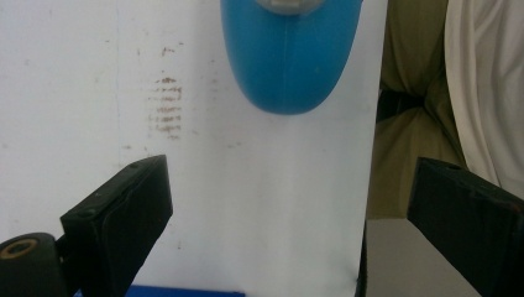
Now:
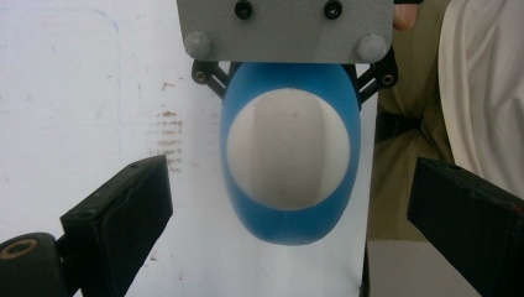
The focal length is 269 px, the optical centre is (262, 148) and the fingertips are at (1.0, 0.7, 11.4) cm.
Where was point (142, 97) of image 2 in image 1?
[141, 62]
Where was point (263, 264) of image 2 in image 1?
[264, 233]
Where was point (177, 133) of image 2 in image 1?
[176, 99]
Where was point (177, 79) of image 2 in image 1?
[177, 44]
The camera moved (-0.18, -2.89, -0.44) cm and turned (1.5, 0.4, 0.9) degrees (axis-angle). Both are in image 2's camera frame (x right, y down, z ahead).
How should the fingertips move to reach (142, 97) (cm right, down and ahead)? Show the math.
In image 1: (141, 62)
Lens distortion: small
Without the rotation = (141, 62) rotated by (-1.5, -0.4, -0.9) degrees = (138, 71)
Shift in y = 71 − 97 = -26 px
Pixels from centre = 71 − 148 = -77 px
Depth = (focal length × move down − pixels from centre × move ahead) ÷ shift = (269 × (-2.89) − (-77) × (-0.44)) ÷ (-26) = (-777.41 − 33.88) ÷ (-26) = -811.29 ÷ (-26) = 31.2 cm
Right of the camera = (x − centre x) × depth ÷ focal length = (142 − 262) × 31.2 ÷ 269 = -13.9 cm
Down from the camera = (y − centre y) × depth ÷ focal length = (97 − 148) × 31.2 ÷ 269 = -5.9 cm
Offset = (right, down, depth) − fingertips = (-13.9, -5.9, 31.2) − (1.0, 0.7, 11.4) = (-14.9, -6.6, 19.8) cm
Between the fingers? no
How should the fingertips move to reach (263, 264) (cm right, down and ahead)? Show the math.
In image 1: (264, 233)
Lens distortion: small
Without the rotation = (264, 233) rotated by (-1.5, -0.4, -0.9) degrees = (264, 241)
Shift in y = 241 − 264 = -23 px
Pixels from centre = 241 − 148 = 93 px
Depth = (focal length × move down − pixels from centre × move ahead) ÷ shift = (269 × (-2.89) − 93 × (-0.44)) ÷ (-23) = (-777.41 − (-40.92)) ÷ (-23) = -736.49 ÷ (-23) = 32.0 cm
Right of the camera = (x − centre x) × depth ÷ focal length = (263 − 262) × 32.0 ÷ 269 = 0.1 cm
Down from the camera = (y − centre y) × depth ÷ focal length = (264 − 148) × 32.0 ÷ 269 = 13.8 cm
Offset = (right, down, depth) − fingertips = (0.1, 13.8, 32.0) − (1.0, 0.7, 11.4) = (-0.9, 13.1, 20.6) cm
Between the fingers? no
